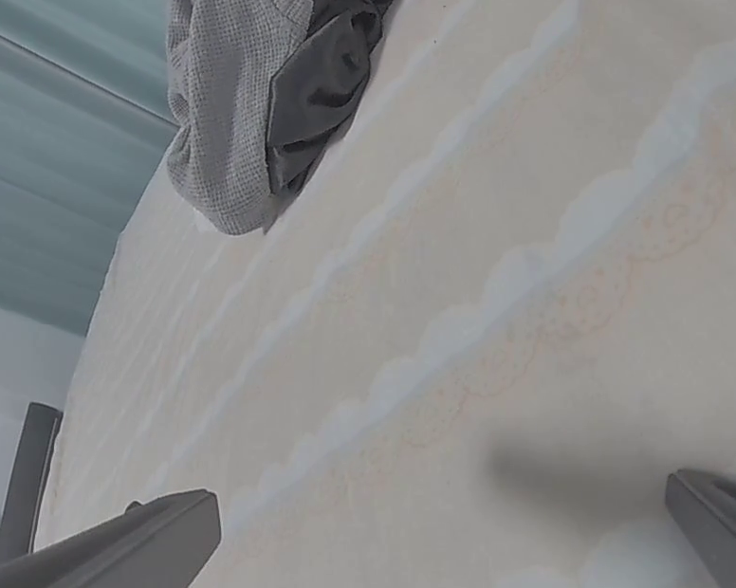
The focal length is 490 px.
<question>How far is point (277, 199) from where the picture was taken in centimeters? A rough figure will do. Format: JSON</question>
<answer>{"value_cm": 32}</answer>
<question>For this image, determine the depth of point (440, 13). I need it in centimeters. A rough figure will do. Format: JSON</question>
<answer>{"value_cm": 23}</answer>
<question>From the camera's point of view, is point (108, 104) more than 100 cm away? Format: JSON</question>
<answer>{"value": true}</answer>
